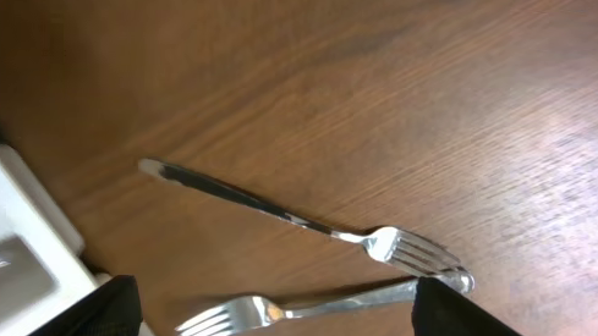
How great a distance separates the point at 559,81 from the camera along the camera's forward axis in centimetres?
22.2

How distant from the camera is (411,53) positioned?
21.8cm

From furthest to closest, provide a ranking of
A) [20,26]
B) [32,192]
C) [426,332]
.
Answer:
1. [32,192]
2. [20,26]
3. [426,332]

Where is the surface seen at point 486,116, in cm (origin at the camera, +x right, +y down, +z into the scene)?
(10.4, -2.9, 22.8)

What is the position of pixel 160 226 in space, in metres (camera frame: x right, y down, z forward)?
(-0.089, 0.038, 0.252)

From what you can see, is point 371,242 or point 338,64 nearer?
point 338,64

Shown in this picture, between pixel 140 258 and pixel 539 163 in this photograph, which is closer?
pixel 539 163

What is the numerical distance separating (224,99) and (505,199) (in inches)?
6.92

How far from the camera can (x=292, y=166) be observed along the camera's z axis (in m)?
0.238

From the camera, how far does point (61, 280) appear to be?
0.685 feet

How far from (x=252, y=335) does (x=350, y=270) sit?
0.083 metres

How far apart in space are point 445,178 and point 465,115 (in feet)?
0.126

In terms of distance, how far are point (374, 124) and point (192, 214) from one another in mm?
125

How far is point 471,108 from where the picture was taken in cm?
22.7

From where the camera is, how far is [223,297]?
267 millimetres

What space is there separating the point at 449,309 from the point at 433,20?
176 millimetres

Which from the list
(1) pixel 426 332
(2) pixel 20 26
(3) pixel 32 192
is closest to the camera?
(1) pixel 426 332

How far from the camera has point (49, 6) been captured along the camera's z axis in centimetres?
21.1

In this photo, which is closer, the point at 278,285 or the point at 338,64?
the point at 338,64

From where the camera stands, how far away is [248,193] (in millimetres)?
244

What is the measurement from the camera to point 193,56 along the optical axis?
0.718 feet

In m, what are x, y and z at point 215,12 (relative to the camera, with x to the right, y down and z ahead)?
(-0.046, -0.085, 0.212)

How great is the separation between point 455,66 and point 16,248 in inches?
11.83
